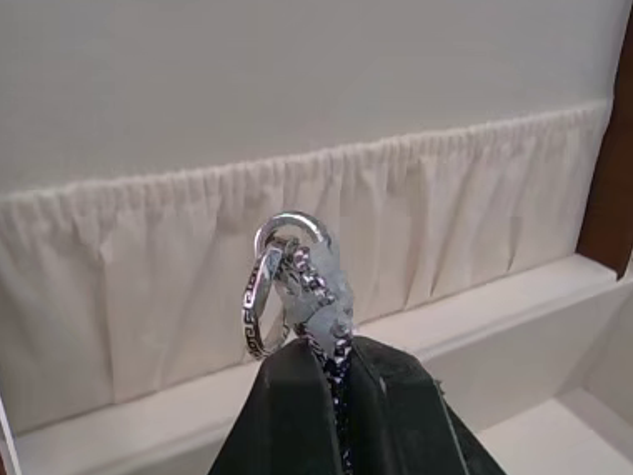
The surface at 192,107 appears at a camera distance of 153 mm.
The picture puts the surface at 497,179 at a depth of 215 mm.
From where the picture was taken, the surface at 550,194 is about 234 mm away.
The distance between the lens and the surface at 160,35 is 145 mm.
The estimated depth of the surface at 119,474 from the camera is 139 mm.
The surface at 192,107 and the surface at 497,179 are 106 mm apart.
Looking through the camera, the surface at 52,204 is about 137 mm away.
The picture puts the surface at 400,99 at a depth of 187 mm.
